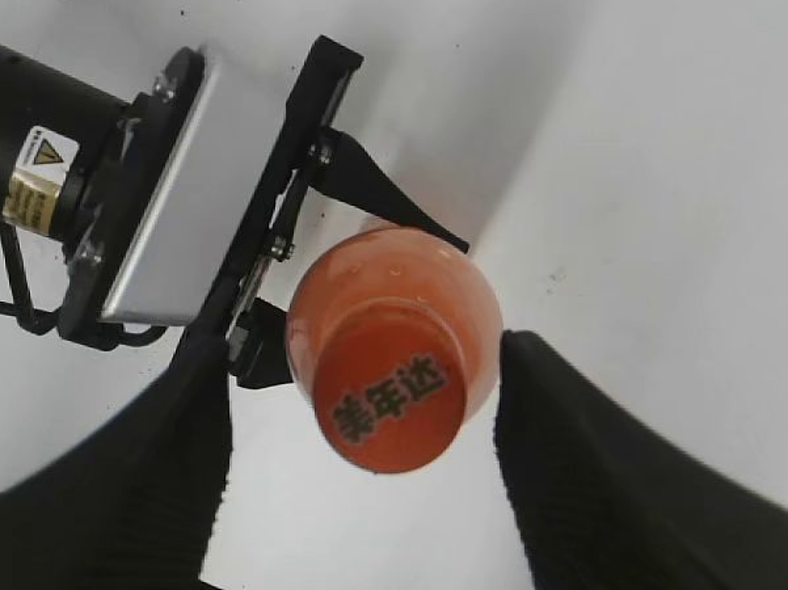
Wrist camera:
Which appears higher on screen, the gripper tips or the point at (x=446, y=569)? the gripper tips
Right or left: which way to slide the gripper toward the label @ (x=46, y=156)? left
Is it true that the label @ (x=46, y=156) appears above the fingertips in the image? yes
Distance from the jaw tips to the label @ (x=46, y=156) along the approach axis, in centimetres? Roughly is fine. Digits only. 10
